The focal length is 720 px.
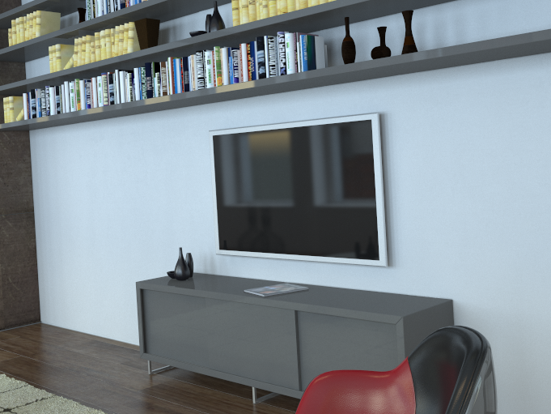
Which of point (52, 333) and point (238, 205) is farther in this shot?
point (52, 333)

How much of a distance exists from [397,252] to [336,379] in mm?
1537

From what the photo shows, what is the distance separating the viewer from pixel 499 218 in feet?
11.3

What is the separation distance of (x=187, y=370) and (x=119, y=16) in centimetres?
238

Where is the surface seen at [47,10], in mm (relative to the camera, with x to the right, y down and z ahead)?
(-1824, -1566, 5561)

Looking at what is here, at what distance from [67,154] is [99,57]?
1.26 meters

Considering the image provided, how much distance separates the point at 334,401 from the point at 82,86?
347cm

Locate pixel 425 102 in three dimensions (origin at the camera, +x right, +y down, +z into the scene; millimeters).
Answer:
(750, -526, 3653)

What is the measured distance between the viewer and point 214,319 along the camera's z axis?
419 cm

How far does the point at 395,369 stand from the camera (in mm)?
2355

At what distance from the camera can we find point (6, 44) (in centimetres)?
613

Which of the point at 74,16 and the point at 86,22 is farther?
the point at 74,16

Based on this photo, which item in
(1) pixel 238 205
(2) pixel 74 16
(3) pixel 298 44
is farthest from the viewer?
(2) pixel 74 16

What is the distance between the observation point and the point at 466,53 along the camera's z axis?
10.1 feet

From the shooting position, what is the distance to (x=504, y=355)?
3.50 meters

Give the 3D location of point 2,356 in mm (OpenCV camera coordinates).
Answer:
(-2046, 1116, 5295)

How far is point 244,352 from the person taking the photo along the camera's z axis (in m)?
4.05

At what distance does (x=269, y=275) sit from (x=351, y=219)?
0.79 meters

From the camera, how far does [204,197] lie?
4812 mm

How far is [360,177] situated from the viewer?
12.7 feet

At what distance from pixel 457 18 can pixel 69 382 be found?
125 inches

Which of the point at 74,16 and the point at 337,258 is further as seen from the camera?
the point at 74,16

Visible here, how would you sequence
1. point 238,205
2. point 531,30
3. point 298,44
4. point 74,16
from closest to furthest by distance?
point 531,30, point 298,44, point 238,205, point 74,16
